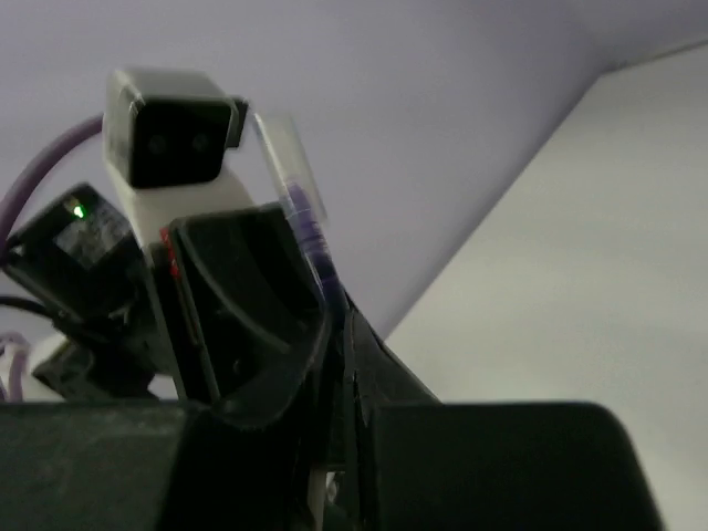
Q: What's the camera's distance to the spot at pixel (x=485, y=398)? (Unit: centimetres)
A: 45.7 centimetres
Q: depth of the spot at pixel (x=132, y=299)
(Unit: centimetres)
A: 22.4 centimetres
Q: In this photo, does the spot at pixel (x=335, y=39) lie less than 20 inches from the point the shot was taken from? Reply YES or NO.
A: NO
